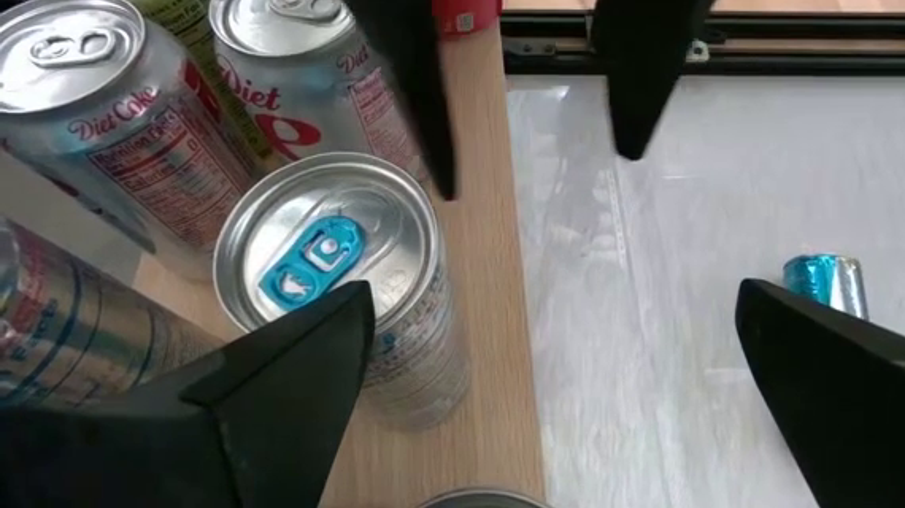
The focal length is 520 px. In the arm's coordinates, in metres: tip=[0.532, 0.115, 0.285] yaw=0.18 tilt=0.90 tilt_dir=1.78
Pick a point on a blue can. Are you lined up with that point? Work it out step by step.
Blue can: at (826, 280)
Where the gripper would land, going straight down: (541, 426)
Error right in the image: about 0.208 m
Error up in the image: about 0.113 m
Image right, in the arm's axes = (cos(yaw), sin(yaw)) = (cos(0.18), sin(0.18)) = (0.984, 0.179)
Image up, in the arm's axes = (-sin(yaw), cos(yaw)) = (-0.179, 0.984)
Move = error right * image right + error up * image up = 0.208 * (0.984, 0.179) + 0.113 * (-0.179, 0.984) = (0.184, 0.148) m
Goal = tip + move = (0.532, 0.115) + (0.184, 0.148) = (0.716, 0.263) m
Distance to move = sqrt(0.184^2 + 0.148^2) = 0.236 m
Lined up (within 0.02 m)? 0.236 >= 0.02, so no
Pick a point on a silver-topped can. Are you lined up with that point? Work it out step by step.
Silver-topped can: at (326, 259)
Where the gripper would land, going straight down: (541, 426)
Error right in the image: about -0.053 m
Error up in the image: about 0.015 m
Image right, in the arm's axes = (cos(yaw), sin(yaw)) = (cos(0.18), sin(0.18)) = (0.984, 0.179)
Image up, in the arm's axes = (-sin(yaw), cos(yaw)) = (-0.179, 0.984)
Move = error right * image right + error up * image up = -0.053 * (0.984, 0.179) + 0.015 * (-0.179, 0.984) = (-0.055, 0.005) m
Goal = tip + move = (0.532, 0.115) + (-0.055, 0.005) = (0.477, 0.120) m
Distance to move = sqrt((-0.055)^2 + 0.005^2) = 0.055 m
Lined up (within 0.02 m)? 0.055 >= 0.02, so no
